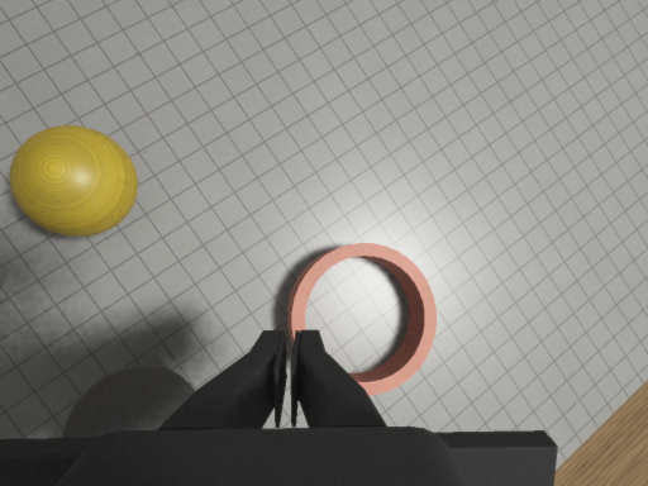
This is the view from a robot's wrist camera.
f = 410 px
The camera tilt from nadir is 12 deg.
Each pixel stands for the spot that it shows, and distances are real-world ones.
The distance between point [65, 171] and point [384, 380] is 20.4 cm.
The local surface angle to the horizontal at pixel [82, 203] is 39 deg.
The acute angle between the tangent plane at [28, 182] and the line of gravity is 61 deg.
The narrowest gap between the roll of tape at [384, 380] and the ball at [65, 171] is 10.3 cm.
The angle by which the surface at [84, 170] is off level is 23 deg.
